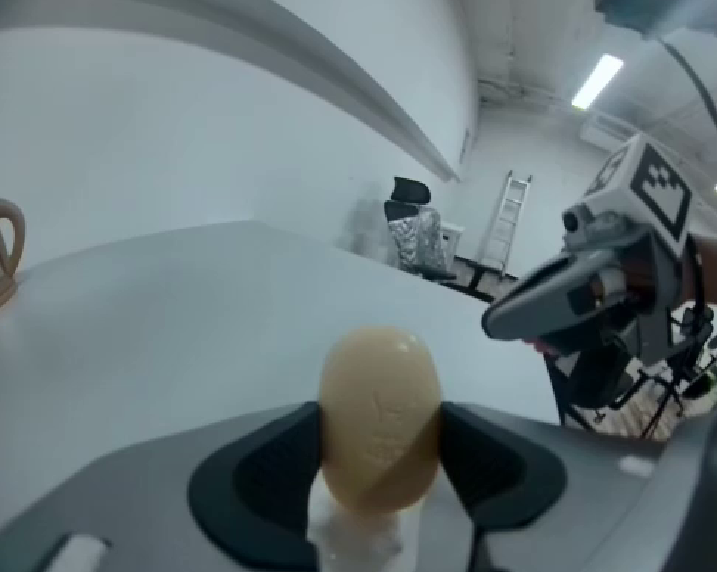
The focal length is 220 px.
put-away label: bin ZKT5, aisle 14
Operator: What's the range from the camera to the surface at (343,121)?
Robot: 966 mm
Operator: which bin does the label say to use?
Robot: ZKT5
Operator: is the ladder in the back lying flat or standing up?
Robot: standing up, leaning on the wall
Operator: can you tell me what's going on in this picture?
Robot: a gripper with black fingertips holds a pale yellow, rounded bar that looks like soap over a white table, with another gripper off to the right and a chair and ladder in the background.
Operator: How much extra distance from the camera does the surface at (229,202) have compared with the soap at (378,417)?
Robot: 619 mm
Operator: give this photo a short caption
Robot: gripper holding a pale yellow bar over a white table
